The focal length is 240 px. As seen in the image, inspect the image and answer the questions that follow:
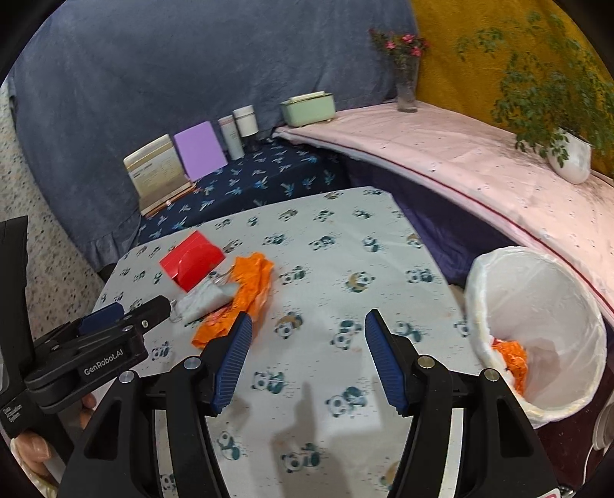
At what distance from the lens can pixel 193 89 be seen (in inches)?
25.95

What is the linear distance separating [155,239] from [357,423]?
0.632m

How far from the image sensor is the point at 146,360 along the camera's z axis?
0.827 feet

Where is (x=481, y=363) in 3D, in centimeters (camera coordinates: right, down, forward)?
(17.2, 10.6, 17.4)

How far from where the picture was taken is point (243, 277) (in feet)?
1.025

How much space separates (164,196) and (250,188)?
0.333 meters

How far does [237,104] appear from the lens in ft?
2.593

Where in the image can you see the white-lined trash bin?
[537, 326]

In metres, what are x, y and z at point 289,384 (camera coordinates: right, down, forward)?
(-0.019, 0.126, 0.212)

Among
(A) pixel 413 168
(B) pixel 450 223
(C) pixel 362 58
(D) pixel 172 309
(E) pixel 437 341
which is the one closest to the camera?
(E) pixel 437 341

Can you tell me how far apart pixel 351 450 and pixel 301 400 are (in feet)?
0.228

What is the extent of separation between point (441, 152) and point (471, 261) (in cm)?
31.1

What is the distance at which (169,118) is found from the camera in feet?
2.251

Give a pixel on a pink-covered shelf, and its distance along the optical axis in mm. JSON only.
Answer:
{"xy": [480, 172], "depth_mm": 372}

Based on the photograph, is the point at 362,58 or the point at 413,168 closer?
the point at 413,168

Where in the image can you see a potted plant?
(568,161)

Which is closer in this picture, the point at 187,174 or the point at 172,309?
the point at 172,309

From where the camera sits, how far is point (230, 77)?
69.4cm

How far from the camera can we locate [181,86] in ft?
2.037

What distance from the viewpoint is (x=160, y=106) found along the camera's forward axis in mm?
630
